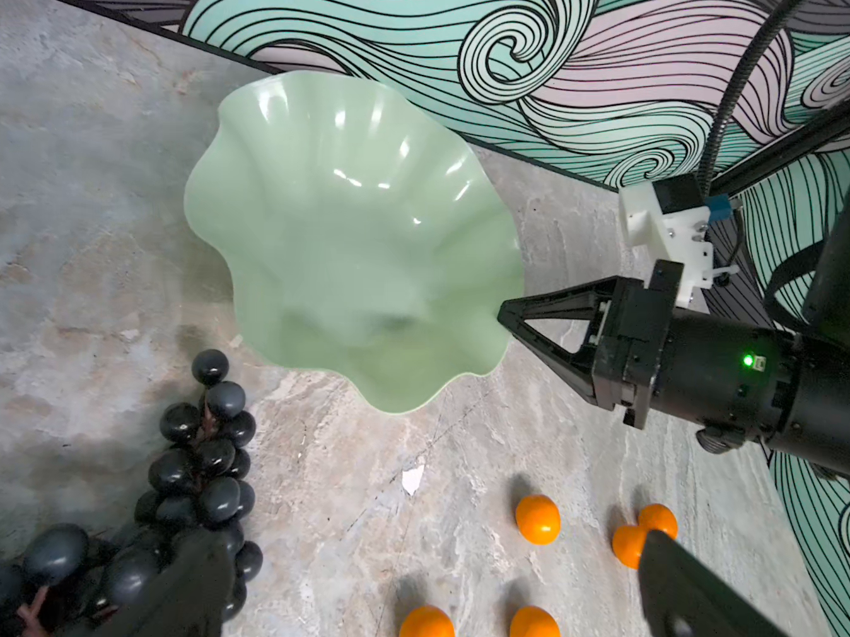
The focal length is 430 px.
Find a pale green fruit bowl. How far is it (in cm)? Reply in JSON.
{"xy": [346, 206], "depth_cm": 34.1}
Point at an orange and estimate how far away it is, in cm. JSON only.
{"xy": [535, 636], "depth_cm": 27.6}
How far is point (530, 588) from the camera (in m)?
0.316
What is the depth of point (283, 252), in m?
0.299
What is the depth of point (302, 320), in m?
0.284
